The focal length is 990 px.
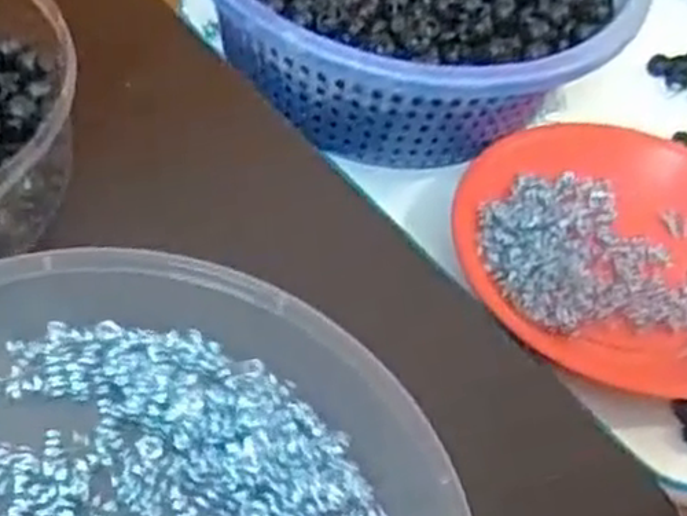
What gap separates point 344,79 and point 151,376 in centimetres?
24.8

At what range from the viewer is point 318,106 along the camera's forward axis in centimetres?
58.1

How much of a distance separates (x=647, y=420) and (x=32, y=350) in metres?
0.331

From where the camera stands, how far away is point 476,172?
0.600 metres

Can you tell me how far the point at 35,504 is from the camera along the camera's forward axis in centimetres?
32.8

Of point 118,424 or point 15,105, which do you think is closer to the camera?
point 118,424

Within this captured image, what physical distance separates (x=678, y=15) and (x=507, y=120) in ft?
0.854

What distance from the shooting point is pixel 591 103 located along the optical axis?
702 millimetres

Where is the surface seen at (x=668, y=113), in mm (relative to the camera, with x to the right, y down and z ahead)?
(216, -96, 709)

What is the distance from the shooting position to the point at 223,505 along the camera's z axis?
1.118 ft

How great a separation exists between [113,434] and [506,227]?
11.96 inches

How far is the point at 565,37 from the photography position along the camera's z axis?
594mm

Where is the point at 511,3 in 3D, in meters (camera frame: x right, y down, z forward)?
(0.095, -0.147, 0.603)

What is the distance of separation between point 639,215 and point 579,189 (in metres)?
0.040

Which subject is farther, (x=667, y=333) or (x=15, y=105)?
(x=667, y=333)

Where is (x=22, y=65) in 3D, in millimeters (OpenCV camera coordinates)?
(-150, -90, 455)

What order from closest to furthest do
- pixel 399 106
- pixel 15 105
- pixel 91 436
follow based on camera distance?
1. pixel 91 436
2. pixel 15 105
3. pixel 399 106

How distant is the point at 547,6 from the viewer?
598 millimetres

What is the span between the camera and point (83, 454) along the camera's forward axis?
342 millimetres

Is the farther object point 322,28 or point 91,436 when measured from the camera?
point 322,28

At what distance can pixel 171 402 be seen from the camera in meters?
0.360

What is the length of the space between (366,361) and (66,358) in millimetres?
113

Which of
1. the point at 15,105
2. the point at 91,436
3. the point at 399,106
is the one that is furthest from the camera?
the point at 399,106
